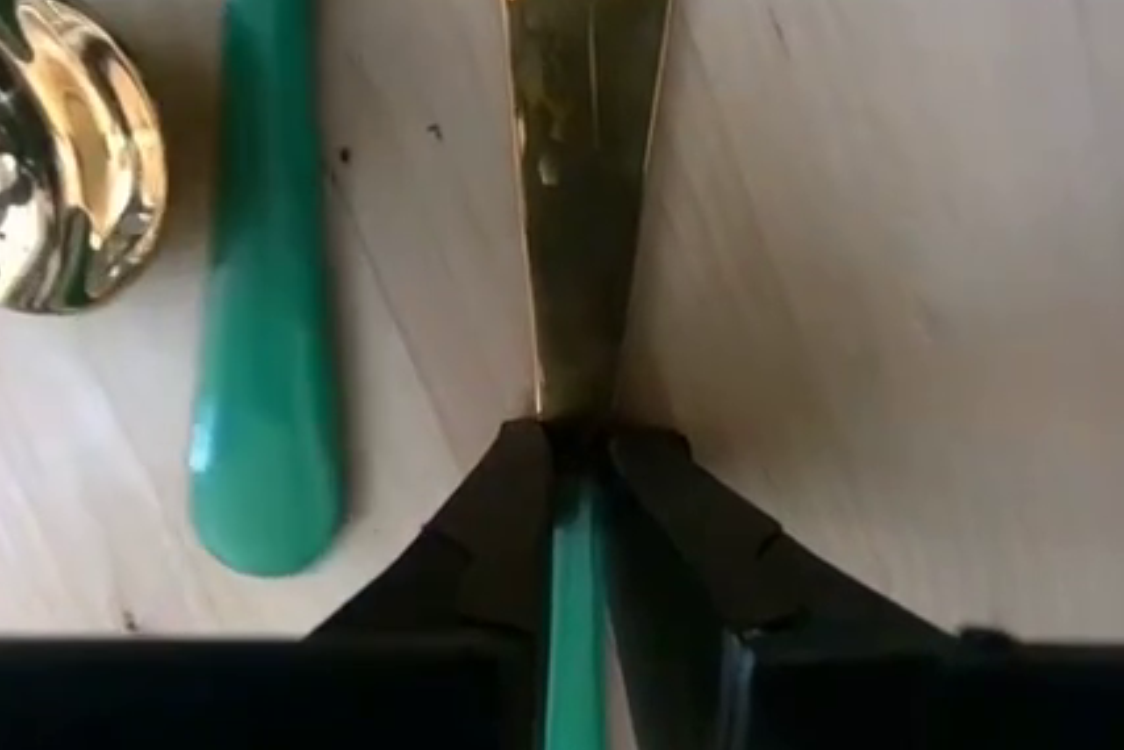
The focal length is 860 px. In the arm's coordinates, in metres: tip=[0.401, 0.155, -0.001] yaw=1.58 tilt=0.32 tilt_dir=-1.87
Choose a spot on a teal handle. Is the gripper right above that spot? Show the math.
Teal handle: at (575, 625)
Where the gripper would land: (583, 439)
Gap right in the picture ≈ 0.001 m
Gap up in the picture ≈ -0.024 m
Picture right, in the arm's axes = (cos(yaw), sin(yaw)) = (cos(1.58), sin(1.58)) = (-0.009, 1.000)
Picture up, in the arm's axes = (-sin(yaw), cos(yaw)) = (-1.000, -0.009)
Move = gap right × picture right + gap up × picture up = 0.001 × (-0.009, 1.000) + (-0.024) × (-1.000, -0.009) = (0.024, 0.001) m
Goal = tip + move = (0.401, 0.155) + (0.024, 0.001) = (0.425, 0.156) m
Length of the move = √(0.024² + 0.001²) = 0.024 m
Lined up (within 0.02 m)? 0.024 ≥ 0.02, so no
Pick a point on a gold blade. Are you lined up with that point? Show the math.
Gold blade: at (583, 125)
Where the gripper would land: (583, 439)
Gap right in the picture ≈ -0.001 m
Gap up in the picture ≈ 0.040 m
Picture right, in the arm's axes = (cos(yaw), sin(yaw)) = (cos(1.58), sin(1.58)) = (-0.009, 1.000)
Picture up, in the arm's axes = (-sin(yaw), cos(yaw)) = (-1.000, -0.009)
Move = gap right × picture right + gap up × picture up = -0.001 × (-0.009, 1.000) + 0.040 × (-1.000, -0.009) = (-0.040, -0.001) m
Goal = tip + move = (0.401, 0.155) + (-0.040, -0.001) = (0.361, 0.154) m
Length of the move = √((-0.040)² + (-0.001)²) = 0.040 m
Lined up (within 0.02 m)? 0.040 ≥ 0.02, so no
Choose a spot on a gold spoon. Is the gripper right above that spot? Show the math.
Gold spoon: at (14, 135)
Where the gripper would land: (583, 439)
Gap right in the picture ≈ -0.060 m
Gap up in the picture ≈ 0.040 m
Picture right, in the arm's axes = (cos(yaw), sin(yaw)) = (cos(1.58), sin(1.58)) = (-0.009, 1.000)
Picture up, in the arm's axes = (-sin(yaw), cos(yaw)) = (-1.000, -0.009)
Move = gap right × picture right + gap up × picture up = -0.060 × (-0.009, 1.000) + 0.040 × (-1.000, -0.009) = (-0.039, -0.060) m
Goal = tip + move = (0.401, 0.155) + (-0.039, -0.060) = (0.362, 0.095) m
Length of the move = √((-0.039)² + (-0.060)²) = 0.072 m
Lined up (within 0.02 m)? 0.072 ≥ 0.02, so no
